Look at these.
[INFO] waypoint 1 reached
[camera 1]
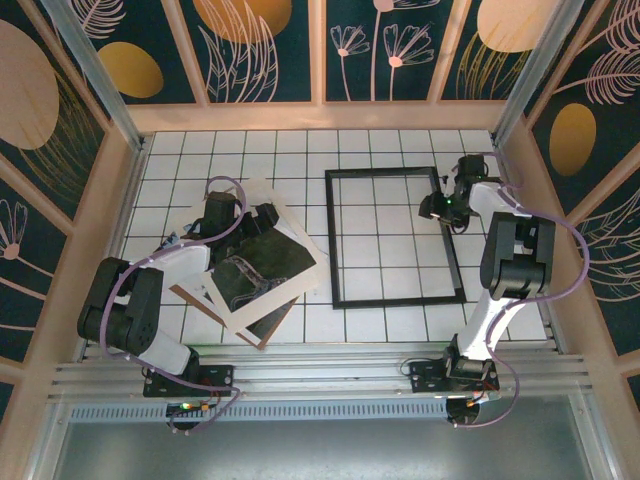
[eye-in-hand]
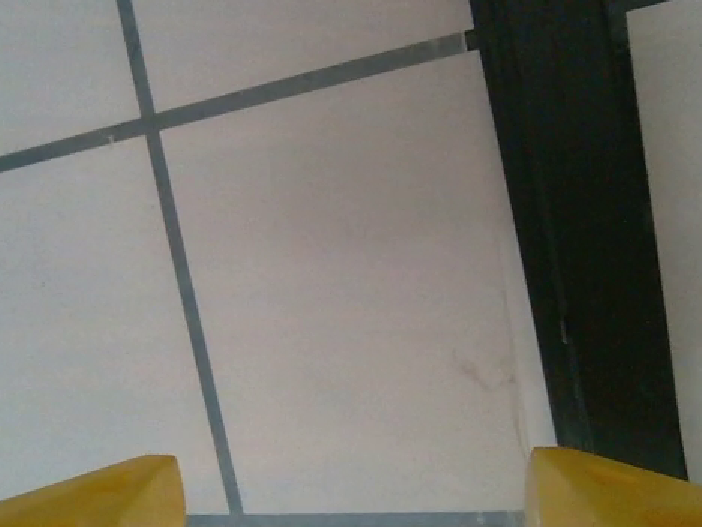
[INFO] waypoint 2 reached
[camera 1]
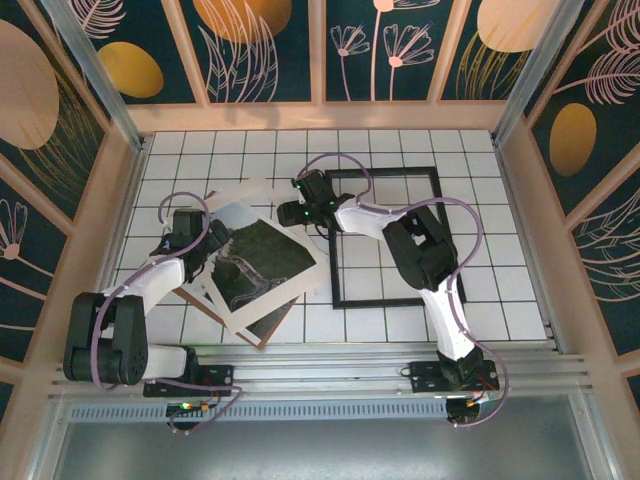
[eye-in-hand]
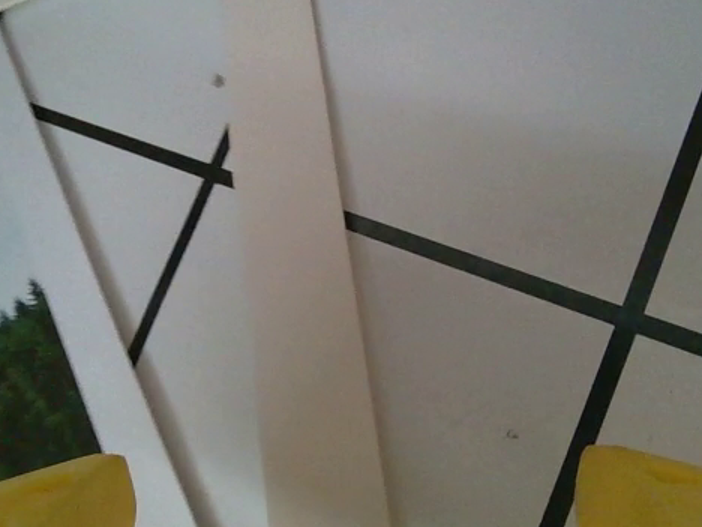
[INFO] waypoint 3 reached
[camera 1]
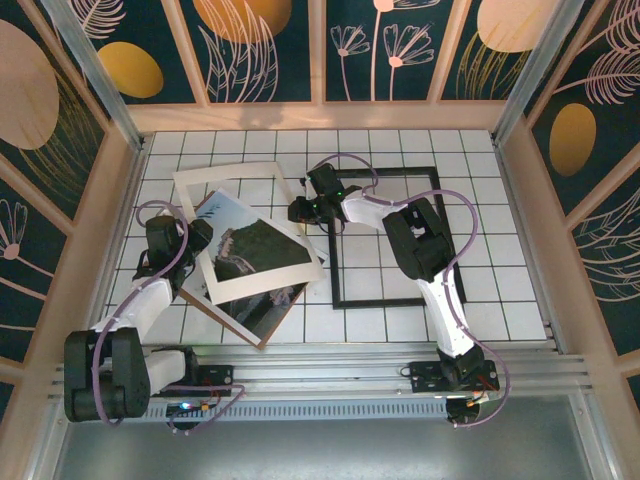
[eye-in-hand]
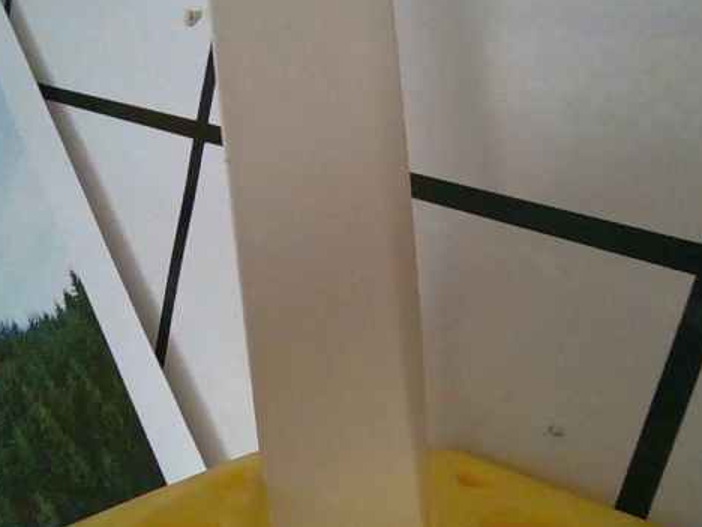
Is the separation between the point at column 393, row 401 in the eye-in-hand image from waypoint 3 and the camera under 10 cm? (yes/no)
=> yes
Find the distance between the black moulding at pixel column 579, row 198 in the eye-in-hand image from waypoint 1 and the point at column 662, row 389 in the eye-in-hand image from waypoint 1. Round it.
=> 4 cm
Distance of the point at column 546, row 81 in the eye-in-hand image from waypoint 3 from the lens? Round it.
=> 8 cm
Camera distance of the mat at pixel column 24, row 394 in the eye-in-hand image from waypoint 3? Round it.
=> 17 cm
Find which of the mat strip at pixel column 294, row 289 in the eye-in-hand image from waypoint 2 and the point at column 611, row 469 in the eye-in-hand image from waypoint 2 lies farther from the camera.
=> the mat strip at pixel column 294, row 289 in the eye-in-hand image from waypoint 2
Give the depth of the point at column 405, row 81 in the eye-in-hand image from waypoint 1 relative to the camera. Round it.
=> 12 cm
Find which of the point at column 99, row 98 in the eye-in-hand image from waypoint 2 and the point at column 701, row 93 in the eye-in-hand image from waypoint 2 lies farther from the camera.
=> the point at column 99, row 98 in the eye-in-hand image from waypoint 2
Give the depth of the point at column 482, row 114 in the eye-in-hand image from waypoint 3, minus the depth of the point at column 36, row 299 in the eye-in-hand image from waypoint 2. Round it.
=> -6 cm
